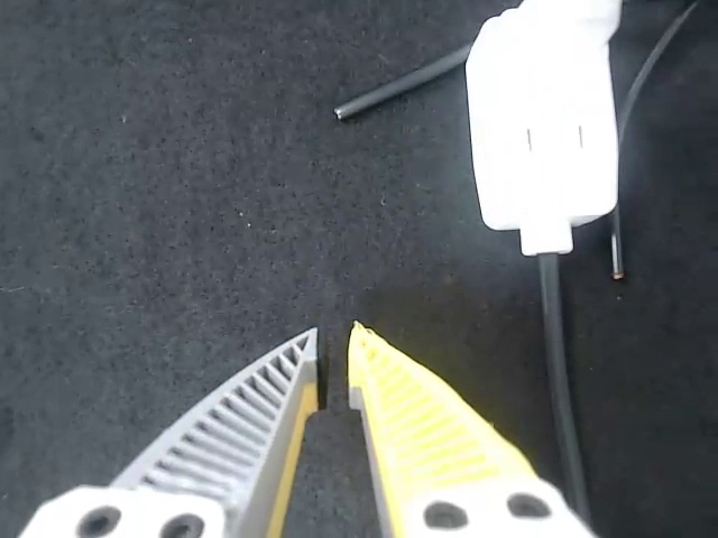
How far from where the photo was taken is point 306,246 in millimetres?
146

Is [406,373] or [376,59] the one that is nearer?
[406,373]

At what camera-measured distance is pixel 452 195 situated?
0.141m

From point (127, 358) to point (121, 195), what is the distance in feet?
0.163

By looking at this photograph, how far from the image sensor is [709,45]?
13.4 cm

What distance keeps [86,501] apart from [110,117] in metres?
0.126

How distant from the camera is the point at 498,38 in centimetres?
11.8

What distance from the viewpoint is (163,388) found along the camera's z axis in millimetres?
149

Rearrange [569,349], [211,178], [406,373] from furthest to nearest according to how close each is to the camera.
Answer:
[211,178]
[569,349]
[406,373]

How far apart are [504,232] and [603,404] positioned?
5.0 centimetres

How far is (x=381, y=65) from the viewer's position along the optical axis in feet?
0.488

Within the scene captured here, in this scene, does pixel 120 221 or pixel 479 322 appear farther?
pixel 120 221

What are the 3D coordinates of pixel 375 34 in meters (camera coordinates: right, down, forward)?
(0.008, -0.067, 0.150)

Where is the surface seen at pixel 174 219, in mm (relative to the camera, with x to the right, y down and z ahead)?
(-52, -13, 155)

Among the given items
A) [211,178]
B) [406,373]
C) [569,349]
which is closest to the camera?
[406,373]

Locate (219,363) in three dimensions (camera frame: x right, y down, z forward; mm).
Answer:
(-37, 29, 147)

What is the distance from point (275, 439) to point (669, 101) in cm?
13.0

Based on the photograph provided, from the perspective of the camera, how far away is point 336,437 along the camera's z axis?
13.9 cm

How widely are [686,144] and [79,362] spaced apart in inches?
7.12

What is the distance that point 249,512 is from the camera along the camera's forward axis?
0.077m

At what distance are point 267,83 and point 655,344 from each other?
0.129m

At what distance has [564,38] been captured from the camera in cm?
11.1
